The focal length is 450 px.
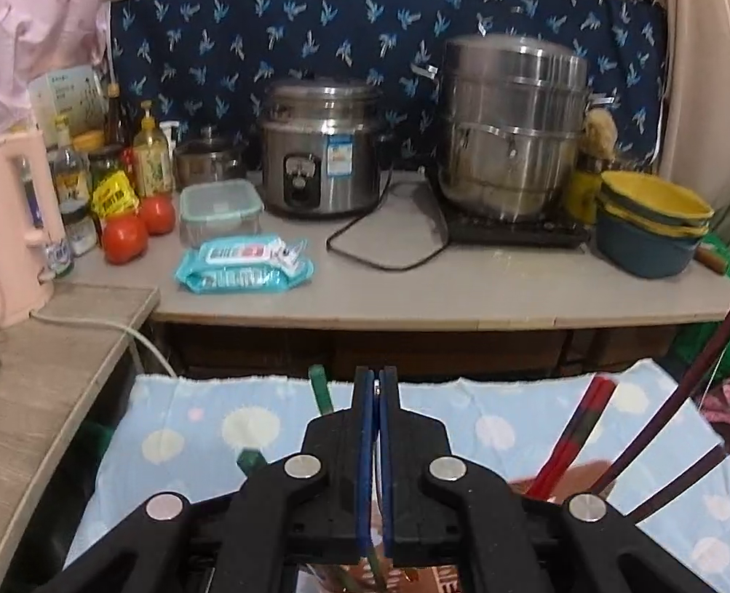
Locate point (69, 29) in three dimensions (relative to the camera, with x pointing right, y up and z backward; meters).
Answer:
(-0.692, 0.595, -0.726)

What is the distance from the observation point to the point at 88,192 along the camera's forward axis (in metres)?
0.77

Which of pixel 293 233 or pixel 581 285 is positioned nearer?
pixel 581 285

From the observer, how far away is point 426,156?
3.644 feet

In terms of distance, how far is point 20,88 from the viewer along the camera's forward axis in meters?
0.67

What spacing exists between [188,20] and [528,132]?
33.16 inches

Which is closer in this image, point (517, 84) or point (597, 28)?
point (517, 84)

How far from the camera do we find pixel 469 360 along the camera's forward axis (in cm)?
74.0

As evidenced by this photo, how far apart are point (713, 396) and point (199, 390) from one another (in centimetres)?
104.2

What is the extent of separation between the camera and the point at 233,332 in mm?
674

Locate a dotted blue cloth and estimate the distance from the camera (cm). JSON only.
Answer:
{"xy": [522, 415], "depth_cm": 47.2}

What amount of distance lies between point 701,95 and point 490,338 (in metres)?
0.85

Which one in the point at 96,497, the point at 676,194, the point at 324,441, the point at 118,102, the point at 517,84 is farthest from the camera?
the point at 118,102

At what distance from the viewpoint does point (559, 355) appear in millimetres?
803

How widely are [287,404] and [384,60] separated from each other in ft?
2.71

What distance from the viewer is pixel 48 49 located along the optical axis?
0.70 metres

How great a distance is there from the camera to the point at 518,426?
458mm

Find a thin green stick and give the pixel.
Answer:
[373,565]

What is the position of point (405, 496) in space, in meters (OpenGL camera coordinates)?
(0.007, -0.037, -0.077)
